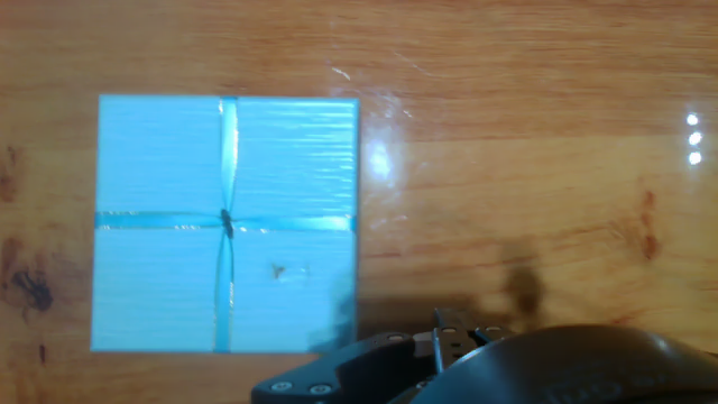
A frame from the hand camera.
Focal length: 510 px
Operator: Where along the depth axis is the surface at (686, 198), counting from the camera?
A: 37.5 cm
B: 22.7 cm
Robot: A
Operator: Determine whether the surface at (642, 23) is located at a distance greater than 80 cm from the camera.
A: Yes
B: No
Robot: B
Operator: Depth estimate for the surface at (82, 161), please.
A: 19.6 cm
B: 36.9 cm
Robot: B
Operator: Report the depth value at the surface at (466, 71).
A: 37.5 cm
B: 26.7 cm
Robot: A
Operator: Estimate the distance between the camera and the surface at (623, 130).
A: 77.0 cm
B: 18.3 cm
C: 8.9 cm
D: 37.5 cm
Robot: D
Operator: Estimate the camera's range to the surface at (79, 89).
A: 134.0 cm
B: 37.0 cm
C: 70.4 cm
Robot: B
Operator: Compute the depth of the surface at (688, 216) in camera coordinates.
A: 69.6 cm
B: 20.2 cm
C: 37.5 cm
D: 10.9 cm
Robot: C
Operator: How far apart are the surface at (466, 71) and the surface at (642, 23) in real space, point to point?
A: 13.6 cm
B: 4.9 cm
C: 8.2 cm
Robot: A
